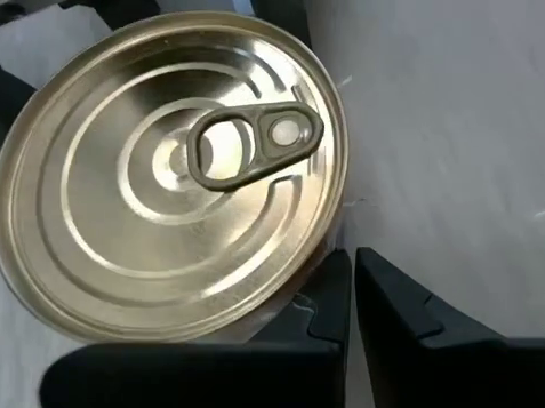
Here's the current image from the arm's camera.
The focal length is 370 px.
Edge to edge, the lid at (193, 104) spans 9.0 cm.
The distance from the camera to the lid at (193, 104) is 10.2 cm.
